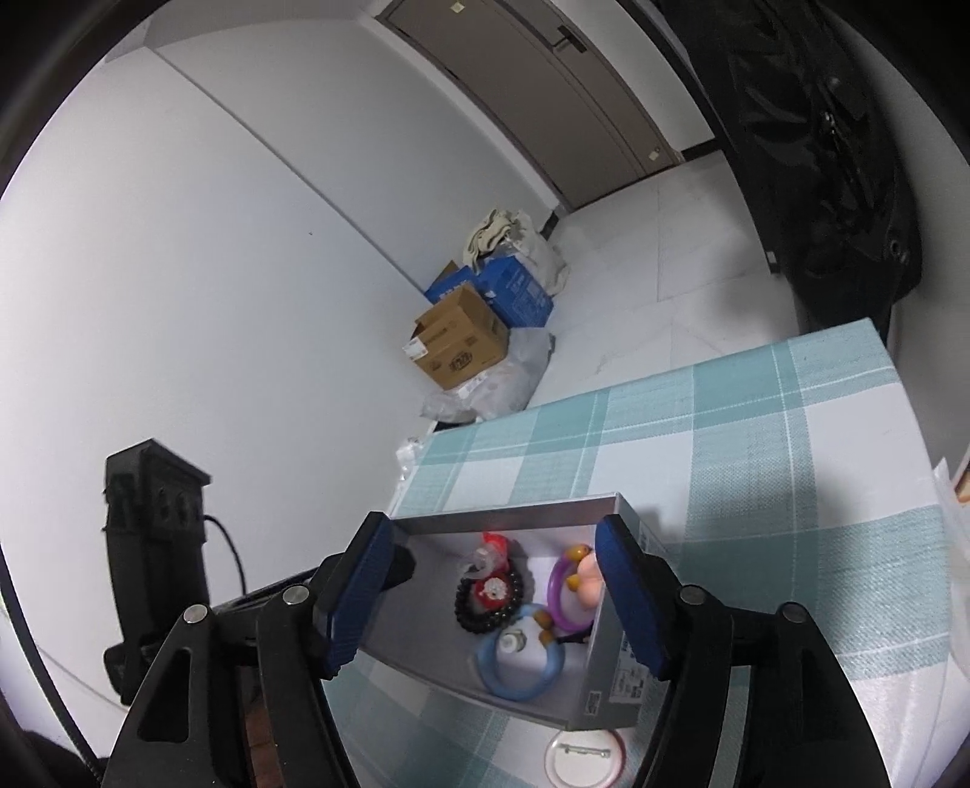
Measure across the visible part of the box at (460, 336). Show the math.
True size ≈ 28.3 cm
Opposite edges: (422, 370), (491, 311)
Size in the image = √((491 − 422)² + (370 − 311)²) = 91 px
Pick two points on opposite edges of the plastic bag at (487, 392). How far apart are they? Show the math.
True size ≈ 42.8 cm
Opposite edges: (449, 423), (553, 341)
Size in the image = √((553 − 449)² + (423 − 341)²) = 132 px
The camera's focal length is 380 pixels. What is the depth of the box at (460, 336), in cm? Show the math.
Distance = focal length × true size / size in the image = 380 × 28.3 / 91 = 118.2 cm
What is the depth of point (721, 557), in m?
0.147
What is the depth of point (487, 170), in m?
1.756
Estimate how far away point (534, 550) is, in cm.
21.2
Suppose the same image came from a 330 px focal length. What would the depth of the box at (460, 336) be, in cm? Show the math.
Distance = focal length × true size / size in the image = 330 × 28.3 / 91 = 102.6 cm
